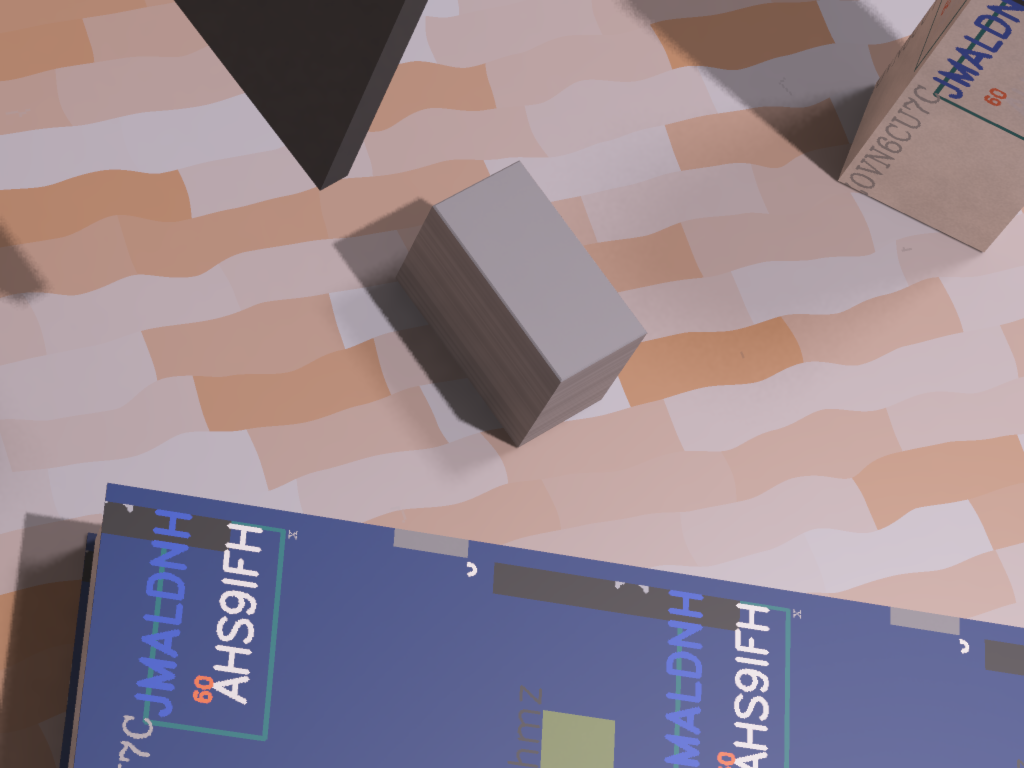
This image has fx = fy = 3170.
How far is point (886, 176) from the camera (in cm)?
87.9
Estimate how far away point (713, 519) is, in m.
0.832
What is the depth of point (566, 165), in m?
0.867
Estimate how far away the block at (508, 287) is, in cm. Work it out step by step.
Actual span ≈ 6.8 cm
Opposite edges: (445, 199), (592, 403)
Apparent span = sqrt((592 - 445)^2 + (403 - 199)^2) = 251 px
Distance from the camera = focal length * actual span / apparent span = 3170 * 6.8 / 251 = 85.9 cm
